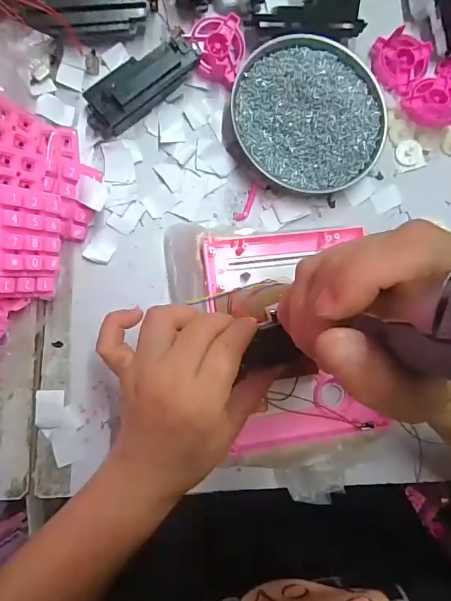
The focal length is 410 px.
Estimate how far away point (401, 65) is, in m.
0.37
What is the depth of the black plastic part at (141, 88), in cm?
33.3
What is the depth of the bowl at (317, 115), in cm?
35.8
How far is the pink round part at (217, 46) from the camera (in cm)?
35.1
